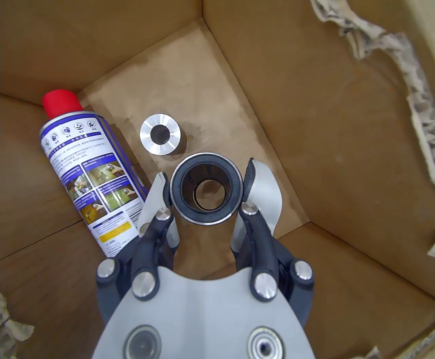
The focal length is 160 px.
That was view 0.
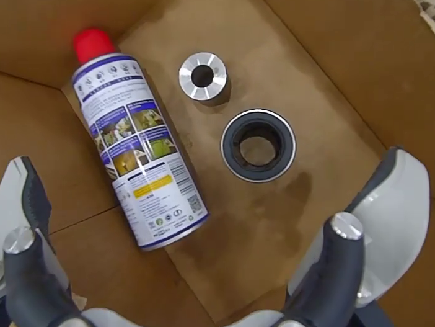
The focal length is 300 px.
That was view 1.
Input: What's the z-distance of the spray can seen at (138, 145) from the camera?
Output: Roughly 23.0 cm
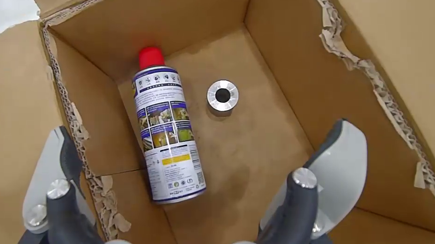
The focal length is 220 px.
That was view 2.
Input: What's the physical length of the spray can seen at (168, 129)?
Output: Roughly 19.4 cm
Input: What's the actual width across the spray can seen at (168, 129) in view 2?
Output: Roughly 5.9 cm
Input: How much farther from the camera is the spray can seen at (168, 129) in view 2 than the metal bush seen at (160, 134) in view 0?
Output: 9.8 cm
